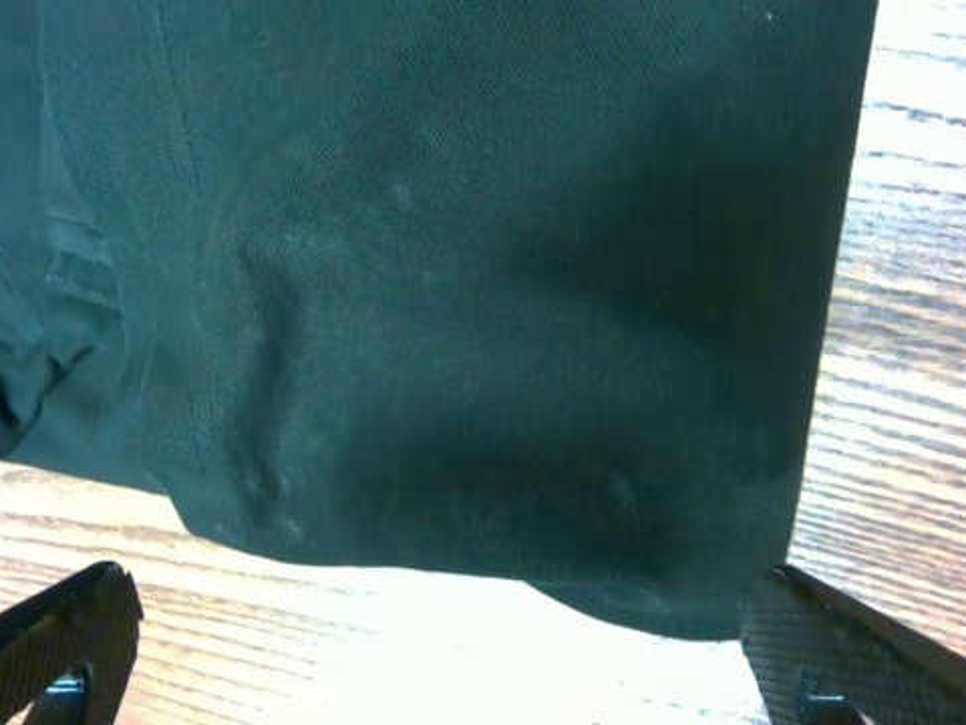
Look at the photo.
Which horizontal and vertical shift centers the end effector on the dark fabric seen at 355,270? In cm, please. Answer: 1.8 to the left; 3.2 up
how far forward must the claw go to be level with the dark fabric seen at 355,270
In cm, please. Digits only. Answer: 5.9
